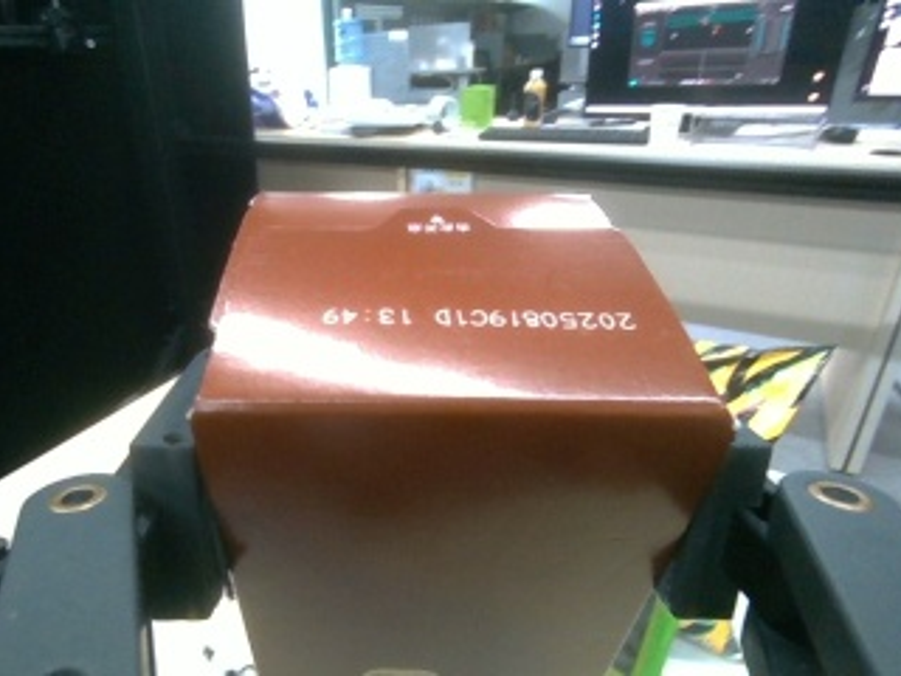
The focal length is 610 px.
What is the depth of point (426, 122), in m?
1.833
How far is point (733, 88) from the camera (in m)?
1.578
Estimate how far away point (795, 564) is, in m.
0.062
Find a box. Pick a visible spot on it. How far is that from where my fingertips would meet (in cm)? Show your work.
Where the fingertips would meet: at (414, 375), depth ≈ 11.2 cm
Box: at (463, 421), depth ≈ 6.5 cm
Forward = object depth − fingertip depth = 6.5 − 11.2 = -4.7 cm
Right of the fingertips ≈ 0.1 cm
Down from the fingertips ≈ 0.2 cm
Straight-line distance = √(forward² + right² + down²) = √((-4.7)² + 0.1² + 0.2²) = 4.7 cm
